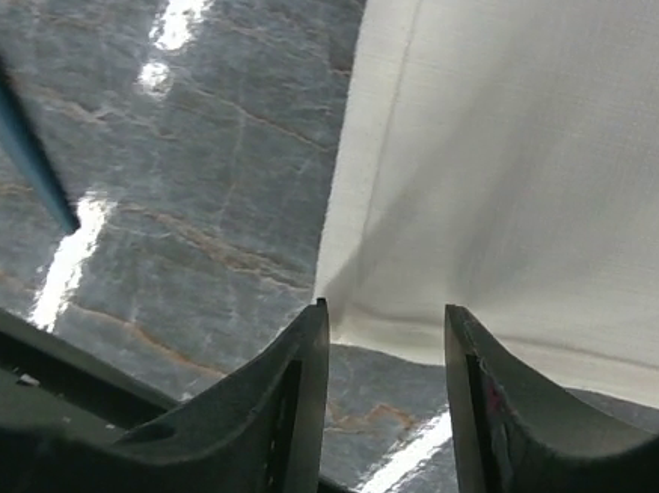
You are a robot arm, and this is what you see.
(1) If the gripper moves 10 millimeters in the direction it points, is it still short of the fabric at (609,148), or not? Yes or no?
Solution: Yes.
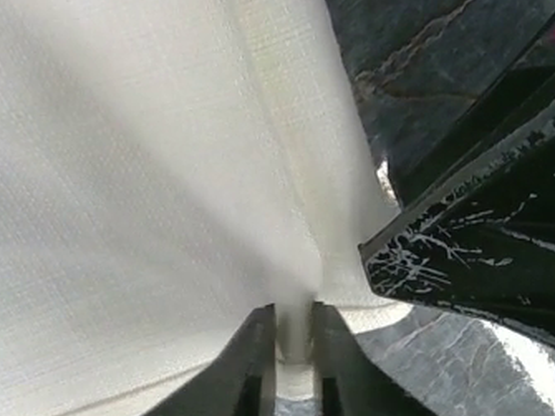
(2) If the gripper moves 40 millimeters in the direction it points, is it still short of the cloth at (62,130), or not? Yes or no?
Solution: No.
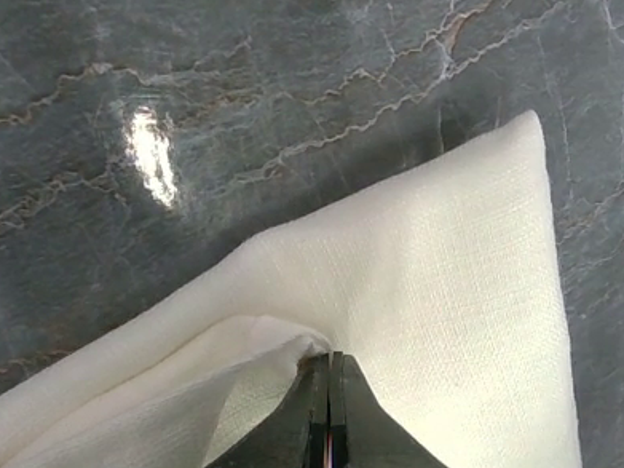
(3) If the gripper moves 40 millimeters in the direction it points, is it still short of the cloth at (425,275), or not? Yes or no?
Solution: No.
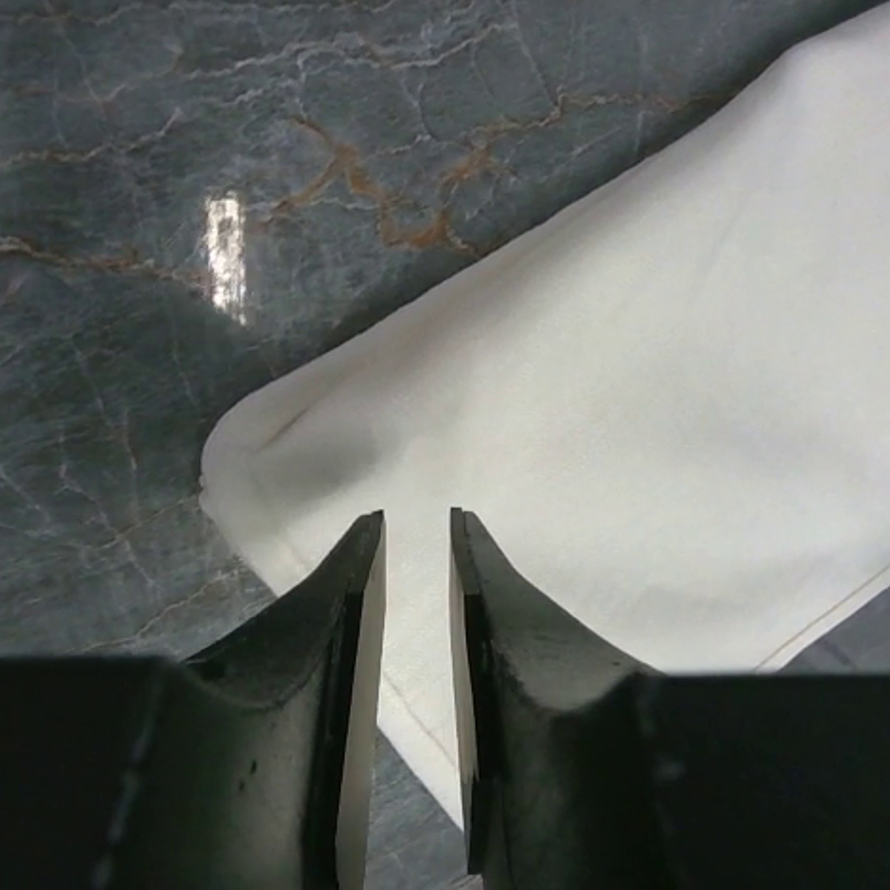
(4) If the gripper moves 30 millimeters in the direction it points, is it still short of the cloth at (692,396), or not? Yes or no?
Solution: Yes.
